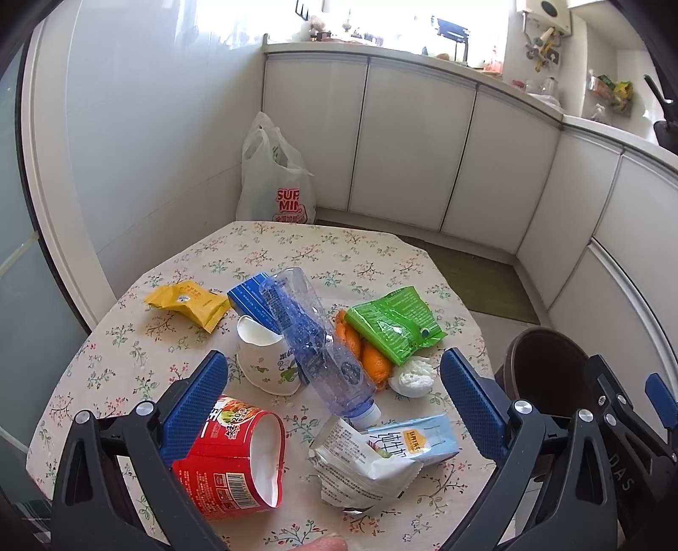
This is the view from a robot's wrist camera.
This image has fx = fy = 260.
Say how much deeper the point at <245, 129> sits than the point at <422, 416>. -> The difference in camera distance, the point at <245, 129> minus the point at <422, 416>, is 0.542 m.
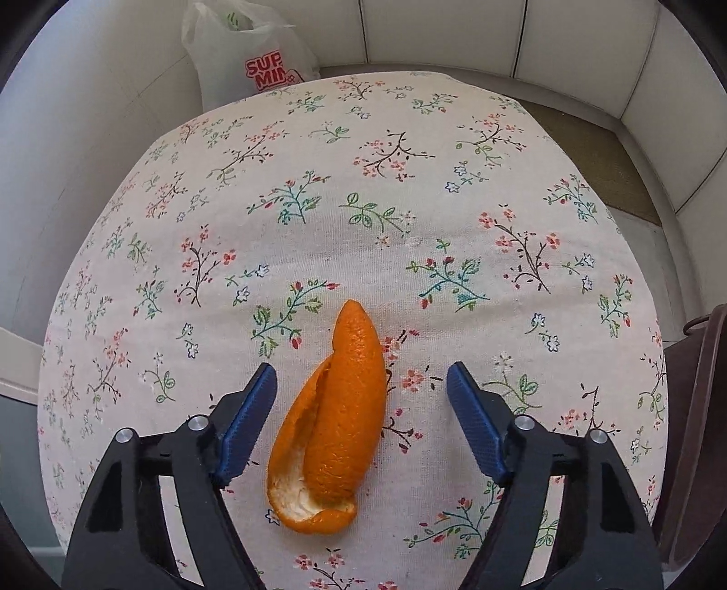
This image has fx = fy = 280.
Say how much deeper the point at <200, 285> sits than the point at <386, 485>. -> The difference in camera distance, the point at <200, 285> minus the point at <386, 485>, is 0.049 m.
